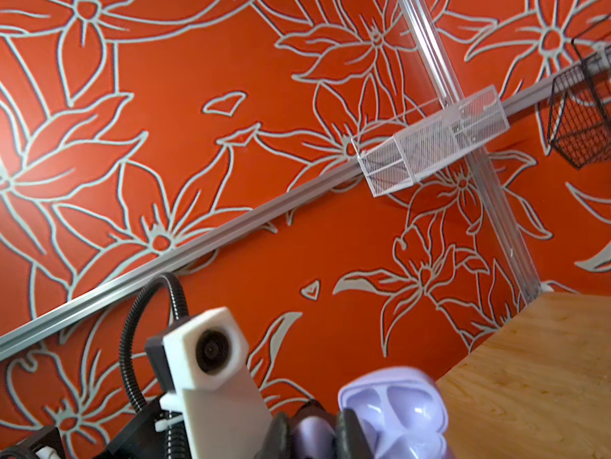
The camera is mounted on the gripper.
Point [545, 62] is how far from the camera in millimetres? Format: JSON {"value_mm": 598}
Point [390, 155] is how far from the camera in millimetres? Format: JSON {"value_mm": 613}
Point [170, 390] is how far from the camera in millimetres? Format: JSON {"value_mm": 178}
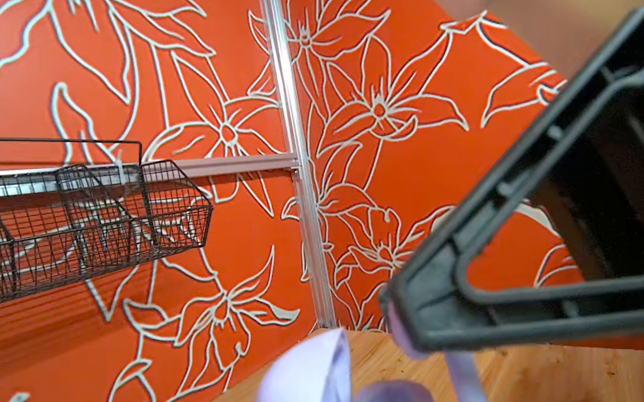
Point [105, 164] is how far from the camera in millimetres? Format: JSON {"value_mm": 654}
Point [37, 21] is how far from the camera in millimetres? Format: JSON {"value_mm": 630}
Point [268, 244] is how far from the camera in millimetres? Format: JSON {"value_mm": 913}
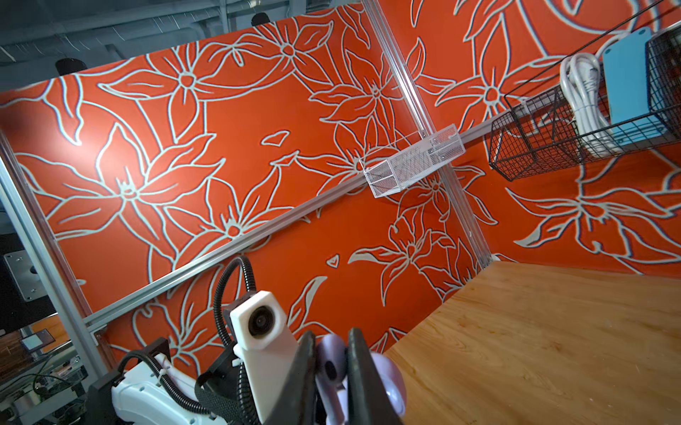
Point [74, 400] is how far from the camera in millimetres? Format: JSON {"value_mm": 574}
Point [302, 208] is how far from the camera in millimetres? Format: JSON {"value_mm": 661}
Point [370, 258] is how far from the camera in millimetres? Format: JSON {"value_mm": 728}
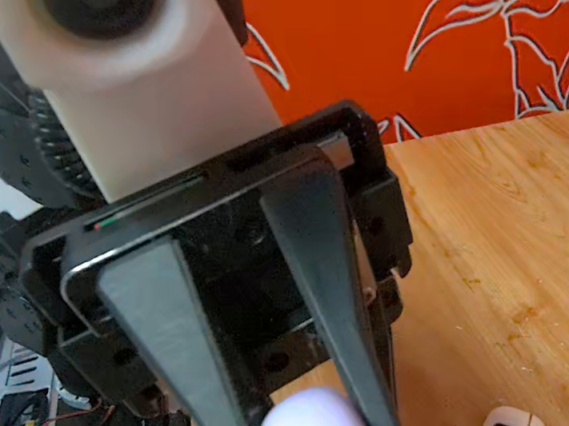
Point [110, 35] is how far from the camera in millimetres? Format: JSON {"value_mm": 109}
Point [13, 233] is how far from the camera in millimetres? Format: JSON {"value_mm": 341}
Point [178, 181] is how far from the camera in millimetres? Format: JSON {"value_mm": 157}
